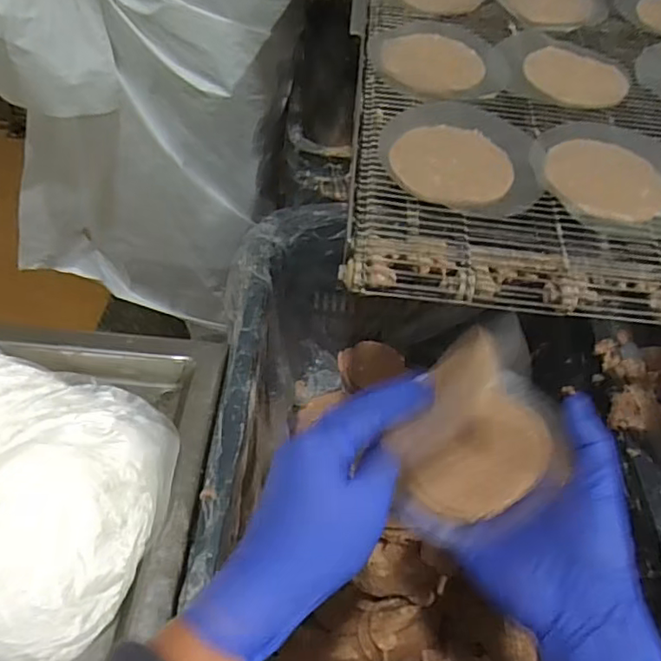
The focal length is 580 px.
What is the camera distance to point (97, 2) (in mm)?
655

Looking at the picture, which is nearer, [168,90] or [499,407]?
[499,407]

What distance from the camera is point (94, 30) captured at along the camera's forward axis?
669mm

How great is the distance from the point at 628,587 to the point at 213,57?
2.155 feet

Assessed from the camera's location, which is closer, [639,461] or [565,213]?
[565,213]

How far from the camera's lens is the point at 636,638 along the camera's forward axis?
28.1 cm

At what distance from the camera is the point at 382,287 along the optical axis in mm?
365

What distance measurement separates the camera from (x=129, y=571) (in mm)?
413

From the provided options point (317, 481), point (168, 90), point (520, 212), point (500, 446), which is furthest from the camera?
point (168, 90)

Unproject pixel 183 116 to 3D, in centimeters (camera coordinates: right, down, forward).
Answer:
(-18.6, -27.1, 73.6)

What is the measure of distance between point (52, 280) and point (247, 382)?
1724 mm

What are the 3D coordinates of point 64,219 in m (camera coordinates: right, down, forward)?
(-0.442, -0.184, 0.968)

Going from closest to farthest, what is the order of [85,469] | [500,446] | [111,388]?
[500,446]
[85,469]
[111,388]

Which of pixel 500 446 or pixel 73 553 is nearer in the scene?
pixel 500 446

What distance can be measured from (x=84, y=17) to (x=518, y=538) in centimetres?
69.2

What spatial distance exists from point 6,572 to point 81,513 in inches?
2.30

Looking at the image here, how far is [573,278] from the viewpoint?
1.224 ft

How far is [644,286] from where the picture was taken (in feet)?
1.25

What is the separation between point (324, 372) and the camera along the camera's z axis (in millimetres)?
788

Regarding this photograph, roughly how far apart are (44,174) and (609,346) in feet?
2.72

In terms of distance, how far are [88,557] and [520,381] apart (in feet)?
1.07

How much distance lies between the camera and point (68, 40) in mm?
659

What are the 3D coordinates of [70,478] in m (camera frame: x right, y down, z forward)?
(-0.192, 0.109, 0.430)
